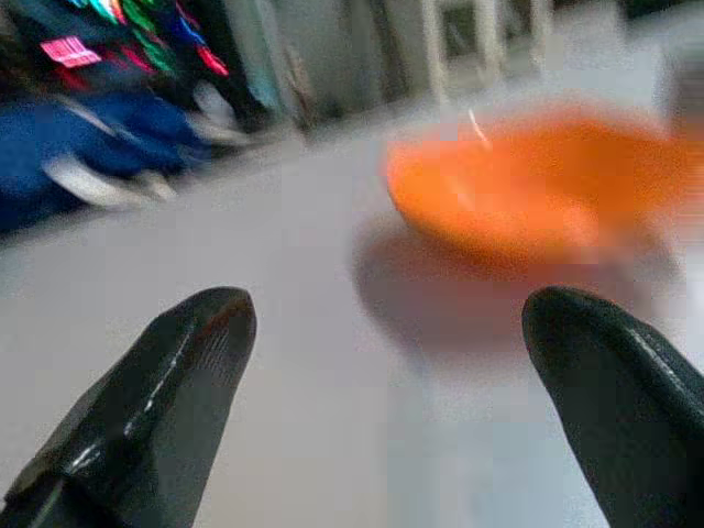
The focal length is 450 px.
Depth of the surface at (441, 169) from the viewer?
31.9 cm
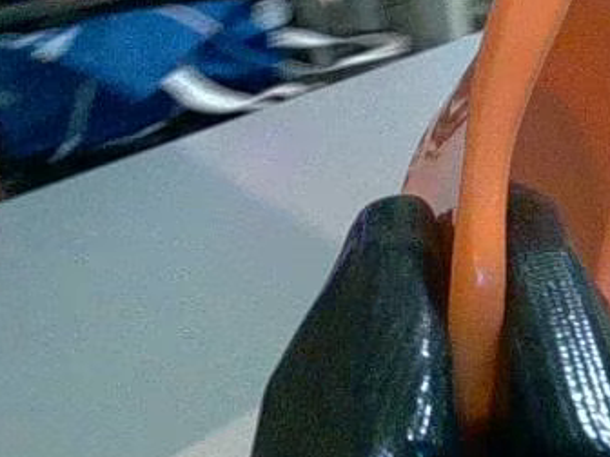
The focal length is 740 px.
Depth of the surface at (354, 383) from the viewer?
6.2 cm
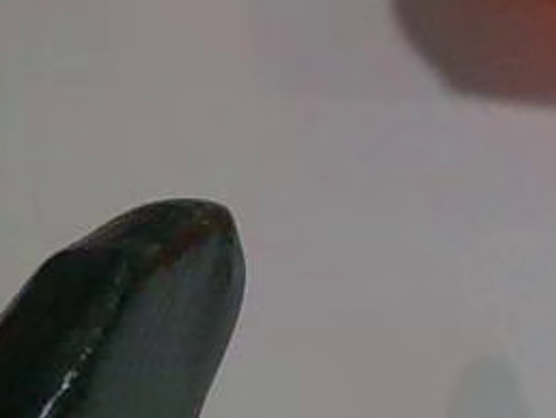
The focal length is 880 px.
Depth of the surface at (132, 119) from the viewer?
31.2 cm
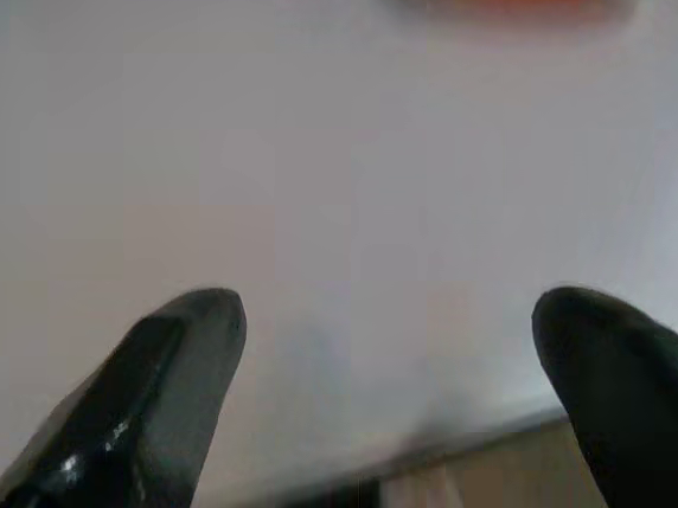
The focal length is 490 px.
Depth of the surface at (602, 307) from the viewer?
8.1 cm
